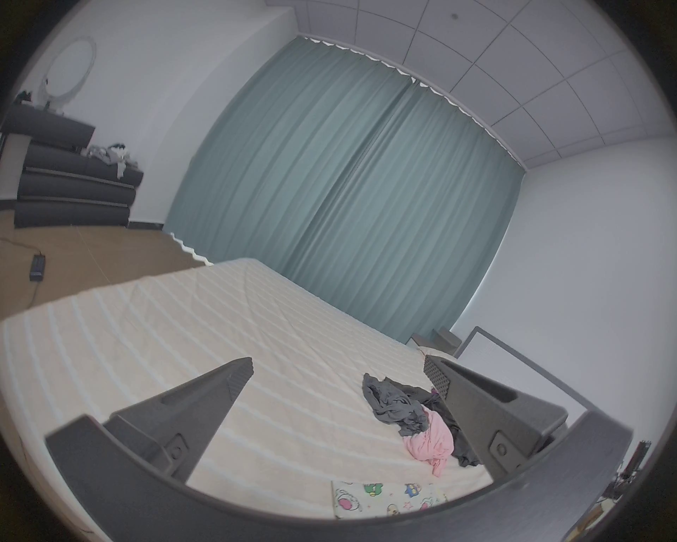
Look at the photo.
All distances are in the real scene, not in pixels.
the point at column 415, row 290 to the point at column 278, row 171 dist: 5.6 ft.
the point at column 415, row 290 camera distance: 5.5 ft.
the point at column 270, row 171 / the point at column 354, row 430 distance: 6.2 ft.
